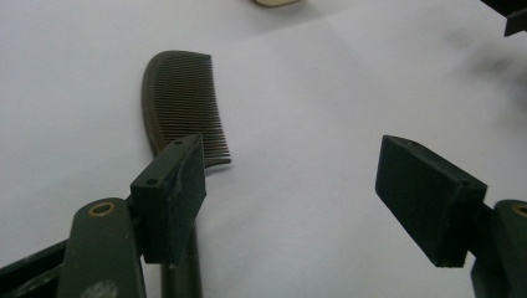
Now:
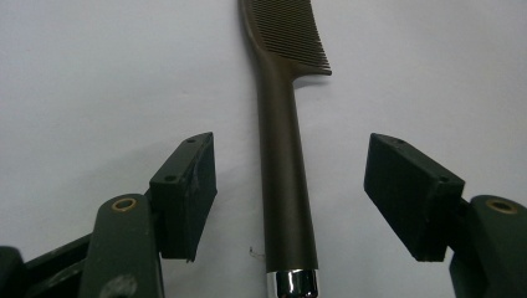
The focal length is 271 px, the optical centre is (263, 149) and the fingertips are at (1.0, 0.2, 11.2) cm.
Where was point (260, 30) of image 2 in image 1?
[158, 119]
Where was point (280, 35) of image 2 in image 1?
[179, 121]
